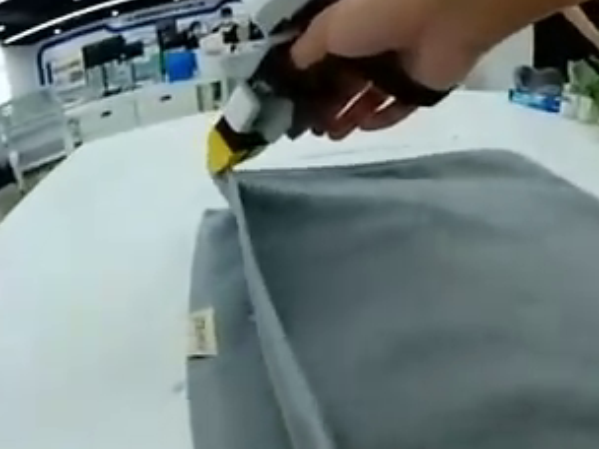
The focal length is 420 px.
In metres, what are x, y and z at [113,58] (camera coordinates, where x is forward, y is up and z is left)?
(4.822, 2.266, 2.493)

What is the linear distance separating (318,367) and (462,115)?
0.72m

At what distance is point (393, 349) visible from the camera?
0.18m

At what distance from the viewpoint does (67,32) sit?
574.4cm

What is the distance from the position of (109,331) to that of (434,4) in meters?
0.26

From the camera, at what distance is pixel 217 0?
599.6cm

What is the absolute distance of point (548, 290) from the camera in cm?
21.1

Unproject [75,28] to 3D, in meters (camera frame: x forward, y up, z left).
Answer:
(5.746, 3.440, 3.843)

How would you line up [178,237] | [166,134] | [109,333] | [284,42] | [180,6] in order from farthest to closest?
[180,6]
[166,134]
[178,237]
[284,42]
[109,333]

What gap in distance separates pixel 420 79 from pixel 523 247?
134 mm

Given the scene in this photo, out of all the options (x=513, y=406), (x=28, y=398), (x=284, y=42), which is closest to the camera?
(x=513, y=406)

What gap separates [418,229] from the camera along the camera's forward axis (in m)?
0.29

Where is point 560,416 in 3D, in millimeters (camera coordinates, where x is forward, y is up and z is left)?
(132, -75, -105)

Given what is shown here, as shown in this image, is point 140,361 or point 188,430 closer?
point 188,430

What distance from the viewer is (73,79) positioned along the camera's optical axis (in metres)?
6.02

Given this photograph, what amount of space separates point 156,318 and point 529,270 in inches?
9.12

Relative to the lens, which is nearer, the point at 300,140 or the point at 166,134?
the point at 300,140

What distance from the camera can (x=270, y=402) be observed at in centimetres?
16.6

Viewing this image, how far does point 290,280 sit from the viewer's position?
0.25 metres

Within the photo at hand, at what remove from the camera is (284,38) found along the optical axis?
0.28 meters

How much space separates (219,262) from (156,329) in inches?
2.79

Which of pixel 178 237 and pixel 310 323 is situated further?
pixel 178 237

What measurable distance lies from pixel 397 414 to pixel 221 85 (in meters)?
2.78
